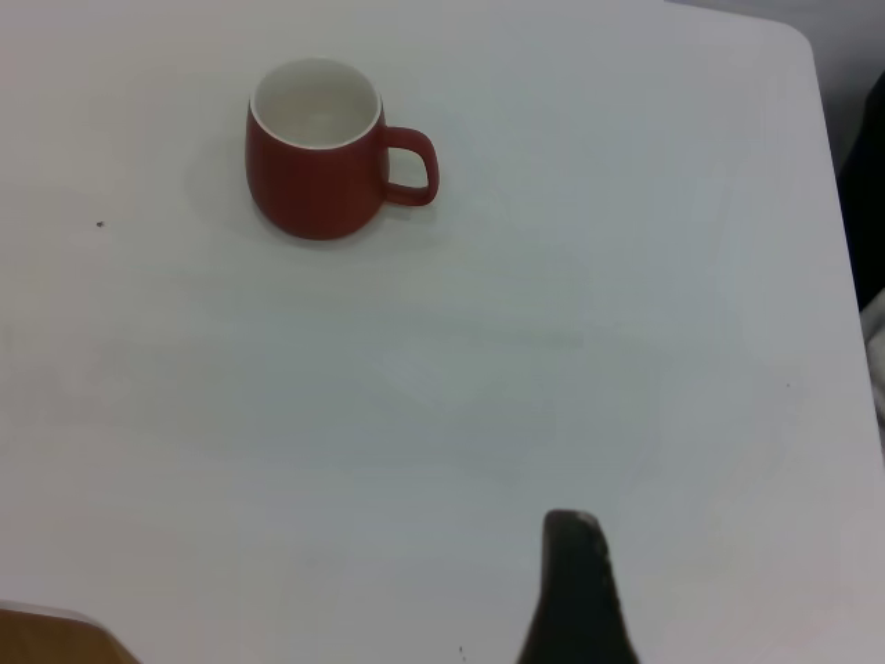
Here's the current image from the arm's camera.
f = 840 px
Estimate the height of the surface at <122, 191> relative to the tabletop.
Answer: Relative to the tabletop, the height of the surface at <122, 191> is 0.000 m.
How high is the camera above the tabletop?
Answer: The camera is 0.460 m above the tabletop.
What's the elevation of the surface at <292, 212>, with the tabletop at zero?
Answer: The surface at <292, 212> is 0.024 m above the tabletop.
